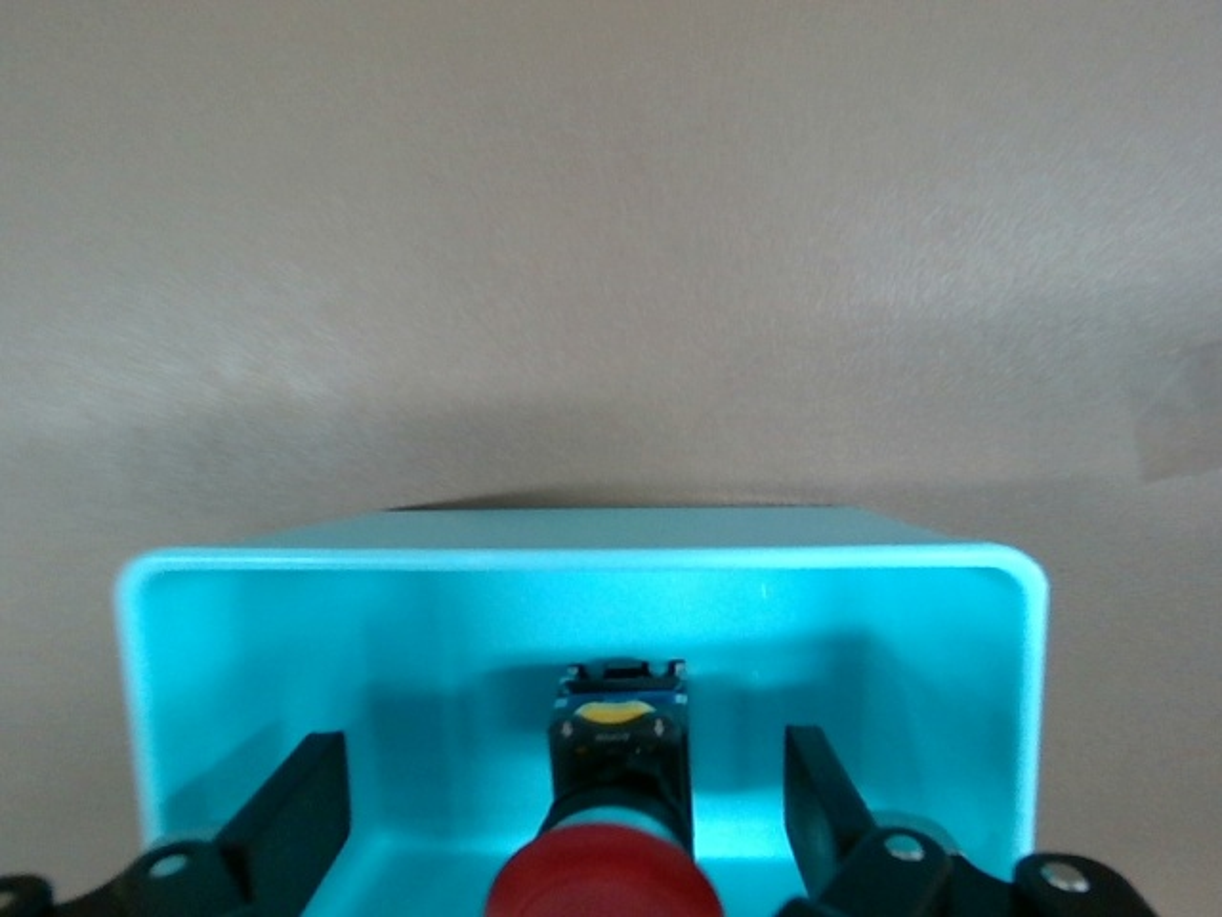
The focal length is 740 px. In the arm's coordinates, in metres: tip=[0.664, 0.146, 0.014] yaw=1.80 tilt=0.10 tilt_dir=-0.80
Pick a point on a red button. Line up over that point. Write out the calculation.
Red button: at (602, 883)
Where the gripper would land: (570, 746)
Gap right in the image ≈ 0.013 m
Gap up in the image ≈ 0.006 m (measured in the arm's xy plane; from this camera angle, the point appears below the landing spot)
Image right, in the arm's axes = (cos(yaw), sin(yaw)) = (cos(1.80), sin(1.80)) = (-0.227, 0.974)
Image up, in the arm's axes = (-sin(yaw), cos(yaw)) = (-0.974, -0.227)
Move = gap right × image right + gap up × image up = 0.013 × (-0.227, 0.974) + 0.006 × (-0.974, -0.227) = (-0.009, 0.011) m
New position = tip + move = (0.664, 0.146) + (-0.009, 0.011) = (0.655, 0.157) m
Distance to move = √((-0.009)² + 0.011²) = 0.014 m
Lined up before the move (within 0.02 m)? 0.014 < 0.02, so yes
